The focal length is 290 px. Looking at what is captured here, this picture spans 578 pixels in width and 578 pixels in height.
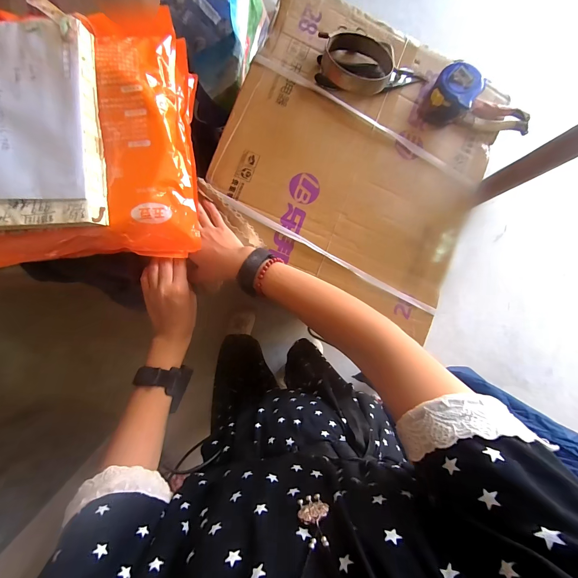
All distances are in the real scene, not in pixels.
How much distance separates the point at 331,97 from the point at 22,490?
1.29m

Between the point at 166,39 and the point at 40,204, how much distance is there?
0.24 m

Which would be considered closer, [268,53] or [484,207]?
[268,53]

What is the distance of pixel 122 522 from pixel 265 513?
141mm

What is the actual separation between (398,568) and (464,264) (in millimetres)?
1587

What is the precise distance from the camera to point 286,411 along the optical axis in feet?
1.46

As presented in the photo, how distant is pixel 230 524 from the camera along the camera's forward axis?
0.22 m

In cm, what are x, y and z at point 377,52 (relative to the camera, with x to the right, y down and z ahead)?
(14.3, -38.1, 46.2)

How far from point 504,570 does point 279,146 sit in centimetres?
51.0

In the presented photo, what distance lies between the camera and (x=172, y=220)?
13.18 inches

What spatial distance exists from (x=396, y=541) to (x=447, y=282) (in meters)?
1.55

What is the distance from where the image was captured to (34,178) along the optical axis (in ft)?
0.93

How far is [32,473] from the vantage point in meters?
0.86

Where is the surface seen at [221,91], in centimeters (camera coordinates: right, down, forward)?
(-14.6, -43.1, 62.5)

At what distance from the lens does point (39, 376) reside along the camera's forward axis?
52.46 inches

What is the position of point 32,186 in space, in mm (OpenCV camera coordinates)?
(-254, -102, 283)

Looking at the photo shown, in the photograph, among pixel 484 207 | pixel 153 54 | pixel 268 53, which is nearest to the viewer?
pixel 153 54

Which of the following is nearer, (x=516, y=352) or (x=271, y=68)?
(x=271, y=68)

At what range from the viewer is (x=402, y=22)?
1.39 meters

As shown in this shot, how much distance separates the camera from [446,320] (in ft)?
5.02

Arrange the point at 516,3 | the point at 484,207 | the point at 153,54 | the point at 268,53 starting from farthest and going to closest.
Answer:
the point at 484,207
the point at 516,3
the point at 268,53
the point at 153,54

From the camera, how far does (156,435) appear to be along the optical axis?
14.07 inches

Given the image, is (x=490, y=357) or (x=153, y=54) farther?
(x=490, y=357)
